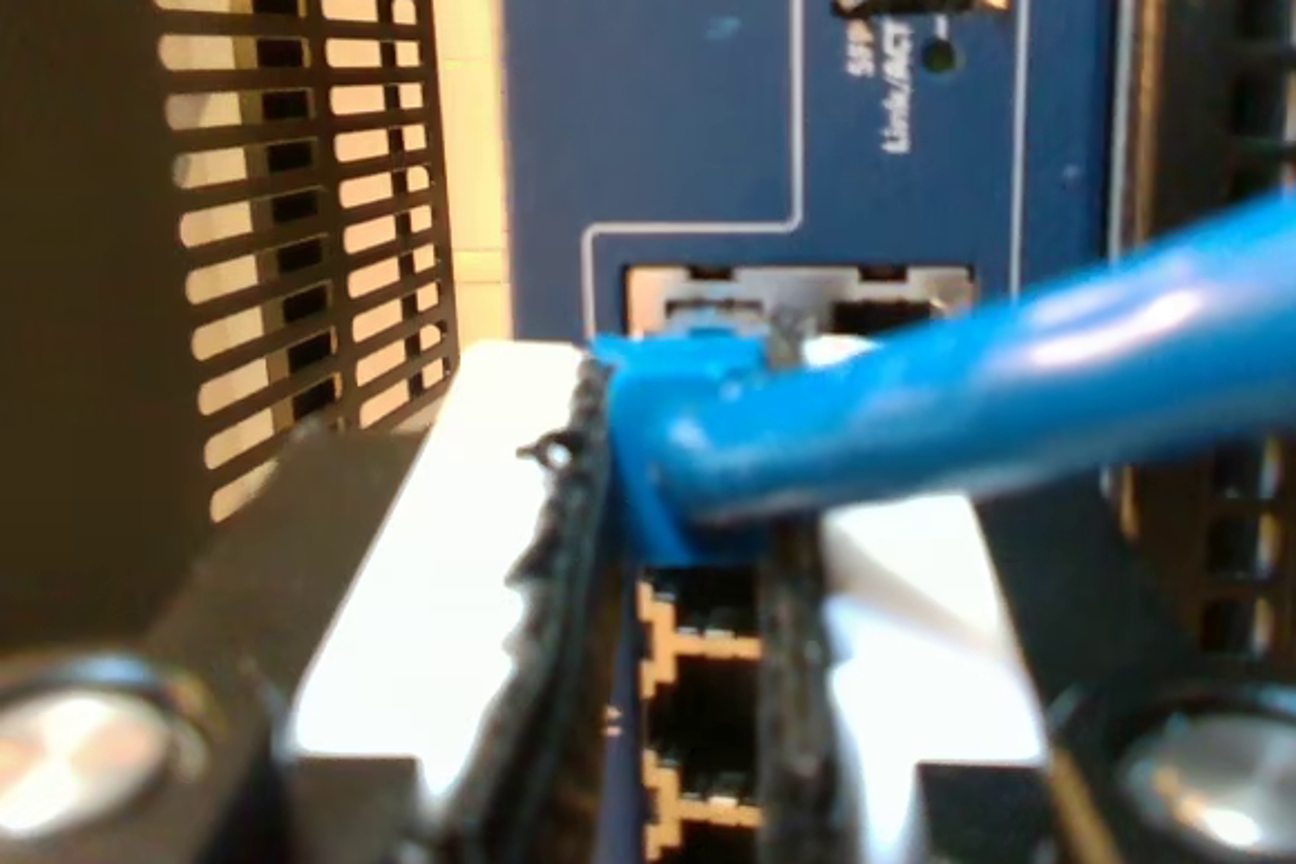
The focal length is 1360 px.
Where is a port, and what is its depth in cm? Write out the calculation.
Position in the image: (845, 300)
Edges: (626, 300), (973, 300)
Size in the image = 973 - 626 = 347 px
True size ≈ 2.6 cm
Depth = focal length * true size / size in the image = 1360 * 2.6 / 347 = 10.2 cm
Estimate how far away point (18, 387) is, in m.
0.272
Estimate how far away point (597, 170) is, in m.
0.100
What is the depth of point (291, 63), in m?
0.381
